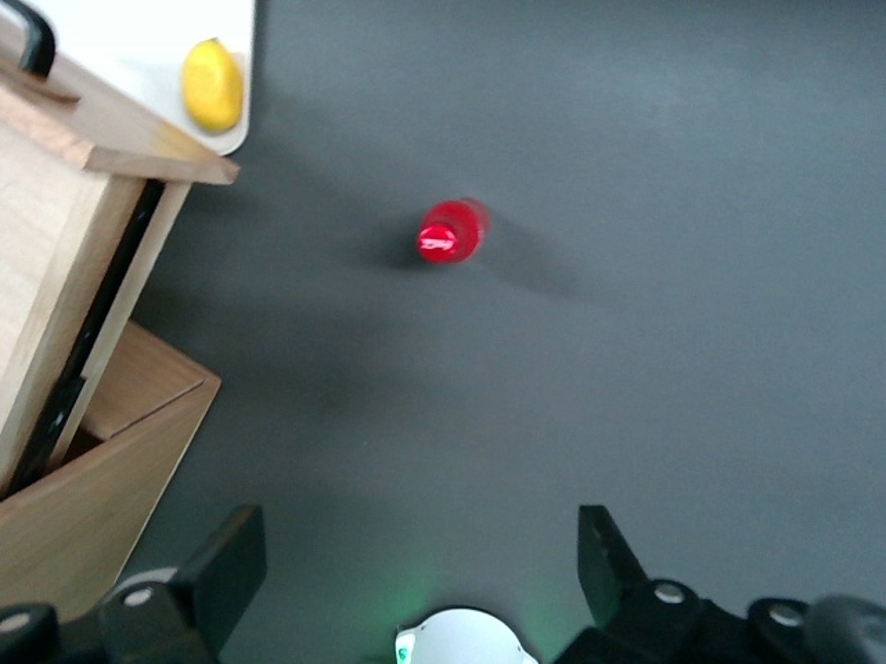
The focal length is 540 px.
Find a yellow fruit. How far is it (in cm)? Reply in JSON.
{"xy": [211, 72], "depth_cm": 49.8}
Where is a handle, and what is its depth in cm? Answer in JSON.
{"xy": [38, 56], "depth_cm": 29.0}
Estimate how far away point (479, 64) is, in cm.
51.1
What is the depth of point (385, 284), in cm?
58.3
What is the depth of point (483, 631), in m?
0.660
